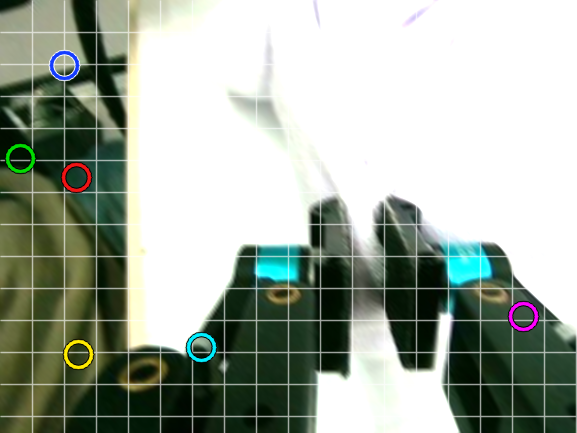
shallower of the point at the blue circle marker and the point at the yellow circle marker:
The point at the yellow circle marker.
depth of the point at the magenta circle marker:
0.06 meters.
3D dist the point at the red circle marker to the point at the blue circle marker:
1.18 meters.
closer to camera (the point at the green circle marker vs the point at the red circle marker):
The point at the red circle marker.
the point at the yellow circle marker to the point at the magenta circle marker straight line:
0.26 meters.
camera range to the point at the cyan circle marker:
0.06 meters.
